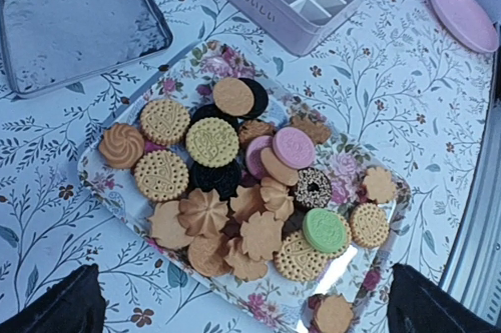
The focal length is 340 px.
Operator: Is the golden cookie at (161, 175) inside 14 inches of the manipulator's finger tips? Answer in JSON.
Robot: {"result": true}
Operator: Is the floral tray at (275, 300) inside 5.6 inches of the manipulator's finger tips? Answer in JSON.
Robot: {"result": false}
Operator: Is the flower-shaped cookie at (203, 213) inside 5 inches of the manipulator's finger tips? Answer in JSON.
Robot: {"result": false}
